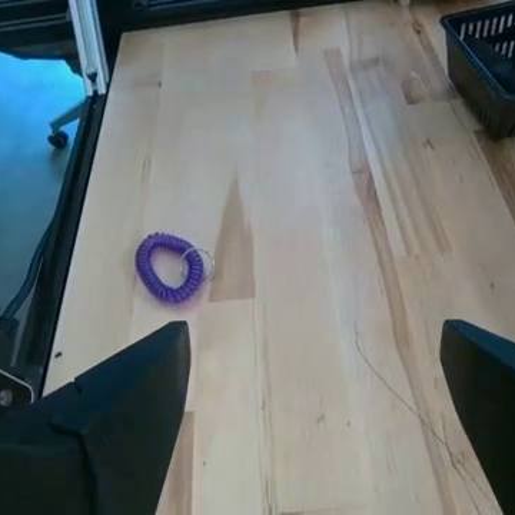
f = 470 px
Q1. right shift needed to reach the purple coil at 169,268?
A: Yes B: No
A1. B

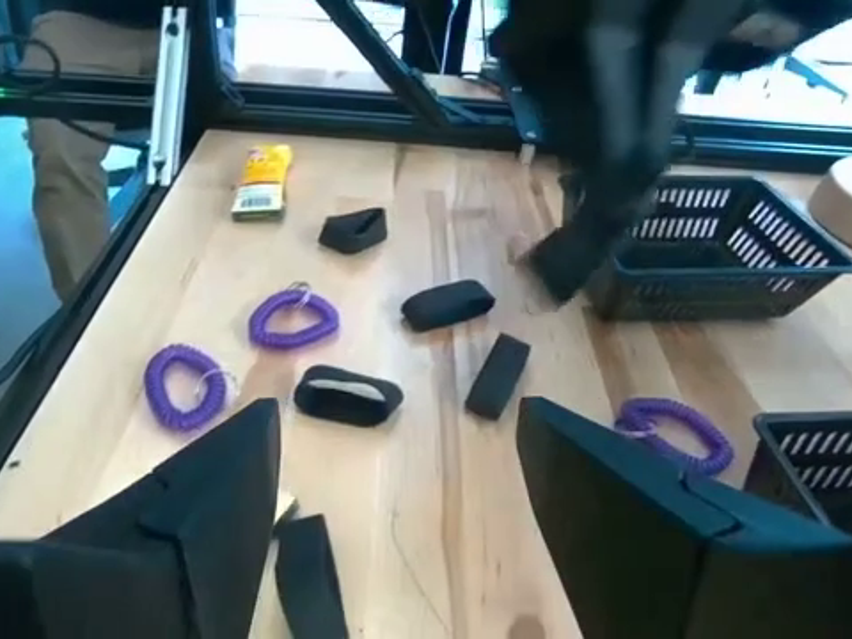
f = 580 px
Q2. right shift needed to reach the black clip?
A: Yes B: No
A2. B

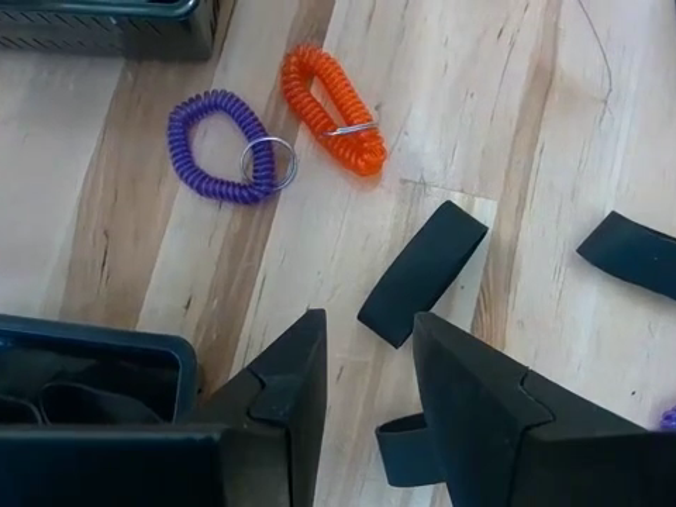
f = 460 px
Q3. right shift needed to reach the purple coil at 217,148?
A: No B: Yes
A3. A

